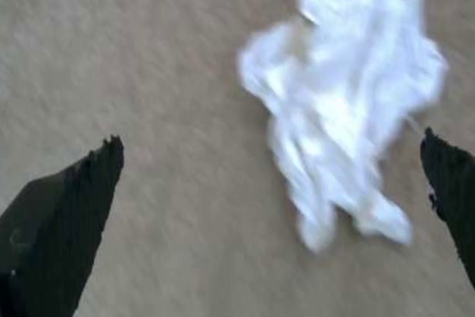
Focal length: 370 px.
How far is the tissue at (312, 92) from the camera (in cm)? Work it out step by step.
Real size ~ 10.0 cm
Opposite edges: (238, 77), (413, 114)
Size in the image = sqrt((413 - 238)**2 + (114 - 77)**2) = 179 px
Depth = focal length * real size / size in the image = 370 * 10.0 / 179 = 20.7 cm
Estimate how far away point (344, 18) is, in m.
0.21
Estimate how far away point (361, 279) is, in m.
0.20
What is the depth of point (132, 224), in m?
0.21
